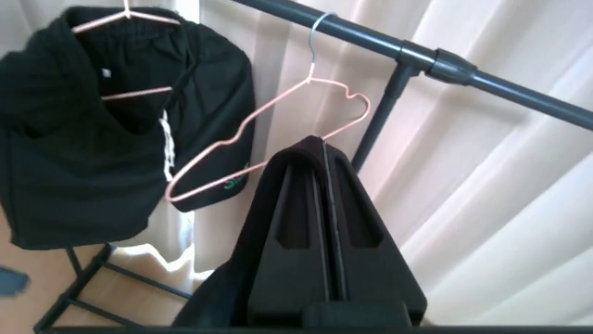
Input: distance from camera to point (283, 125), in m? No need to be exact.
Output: approximately 0.71 m
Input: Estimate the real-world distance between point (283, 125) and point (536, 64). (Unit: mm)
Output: approximately 484 mm
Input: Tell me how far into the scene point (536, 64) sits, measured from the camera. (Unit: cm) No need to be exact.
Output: approximately 50 cm
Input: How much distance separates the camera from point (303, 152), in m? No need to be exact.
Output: approximately 0.11 m
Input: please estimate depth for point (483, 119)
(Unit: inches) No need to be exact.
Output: approximately 23 in
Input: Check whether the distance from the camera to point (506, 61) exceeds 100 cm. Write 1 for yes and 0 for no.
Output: 0
